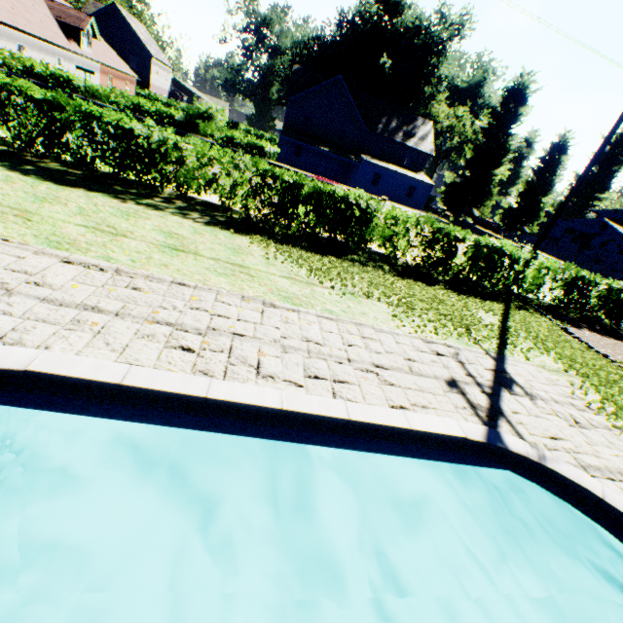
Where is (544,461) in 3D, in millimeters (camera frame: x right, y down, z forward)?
(3114, 2009, 4160)

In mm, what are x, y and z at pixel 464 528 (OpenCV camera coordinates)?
(2449, 3460, 4977)

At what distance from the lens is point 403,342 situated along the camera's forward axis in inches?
237

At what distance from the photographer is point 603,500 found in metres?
3.91

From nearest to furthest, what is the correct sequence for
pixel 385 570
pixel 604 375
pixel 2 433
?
pixel 2 433
pixel 385 570
pixel 604 375

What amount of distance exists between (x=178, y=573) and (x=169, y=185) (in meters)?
9.55

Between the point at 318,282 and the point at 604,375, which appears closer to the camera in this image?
the point at 318,282

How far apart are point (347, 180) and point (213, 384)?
44.2 m

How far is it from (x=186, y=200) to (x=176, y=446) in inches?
330

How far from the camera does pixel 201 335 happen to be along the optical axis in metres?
4.27

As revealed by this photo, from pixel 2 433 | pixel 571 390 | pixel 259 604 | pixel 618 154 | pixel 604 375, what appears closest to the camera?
pixel 2 433

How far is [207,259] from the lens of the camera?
6.52 meters

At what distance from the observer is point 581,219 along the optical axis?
43.9m

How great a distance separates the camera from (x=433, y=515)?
16.4ft

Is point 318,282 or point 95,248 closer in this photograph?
point 95,248

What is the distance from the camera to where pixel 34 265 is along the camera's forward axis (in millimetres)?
4453

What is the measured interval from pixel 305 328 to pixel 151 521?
3.56 metres

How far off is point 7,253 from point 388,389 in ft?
19.2

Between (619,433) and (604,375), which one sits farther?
(604,375)

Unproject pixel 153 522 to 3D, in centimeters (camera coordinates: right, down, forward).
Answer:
(-225, 300, 443)

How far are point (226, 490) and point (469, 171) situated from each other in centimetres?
4150

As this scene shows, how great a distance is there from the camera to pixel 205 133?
23.0 metres

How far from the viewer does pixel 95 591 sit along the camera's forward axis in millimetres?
3988
